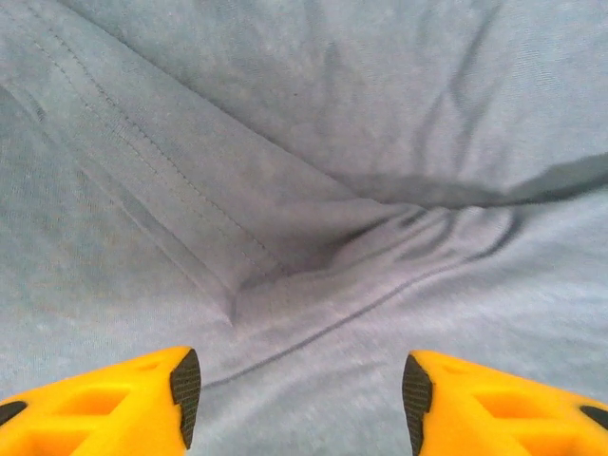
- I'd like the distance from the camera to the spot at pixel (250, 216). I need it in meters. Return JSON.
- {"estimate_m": 0.138}
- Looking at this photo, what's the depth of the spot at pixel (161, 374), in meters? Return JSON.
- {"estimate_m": 0.075}
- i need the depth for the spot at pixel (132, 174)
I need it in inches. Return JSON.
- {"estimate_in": 5.4}
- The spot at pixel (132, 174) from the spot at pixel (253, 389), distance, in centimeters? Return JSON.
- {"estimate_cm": 9.8}
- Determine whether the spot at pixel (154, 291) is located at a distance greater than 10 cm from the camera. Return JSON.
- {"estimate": true}
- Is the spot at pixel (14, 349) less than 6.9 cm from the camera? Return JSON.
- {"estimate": false}
